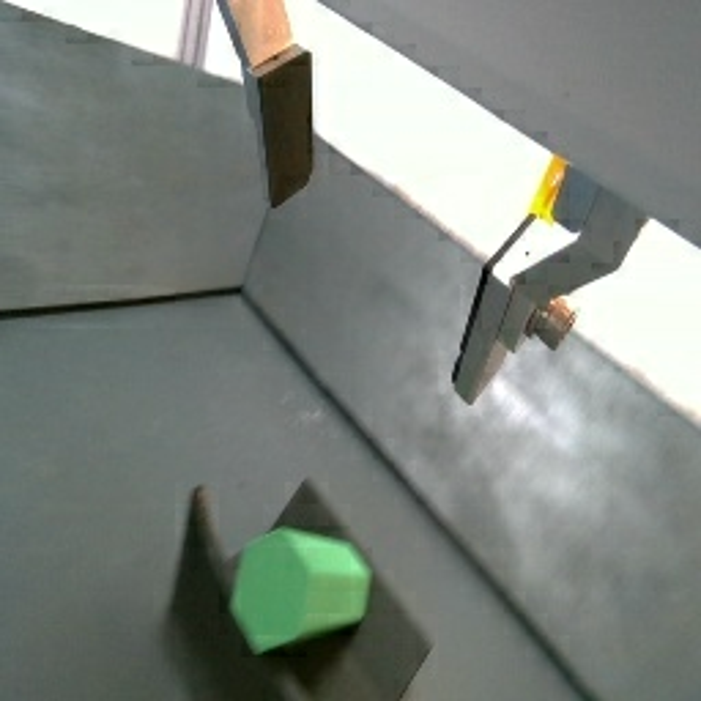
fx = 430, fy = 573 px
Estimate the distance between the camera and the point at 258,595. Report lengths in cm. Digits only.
19.6
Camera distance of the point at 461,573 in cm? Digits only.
36.5
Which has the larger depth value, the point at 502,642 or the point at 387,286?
point at 387,286
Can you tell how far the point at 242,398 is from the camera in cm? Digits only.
40.9
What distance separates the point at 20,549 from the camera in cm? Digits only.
24.4
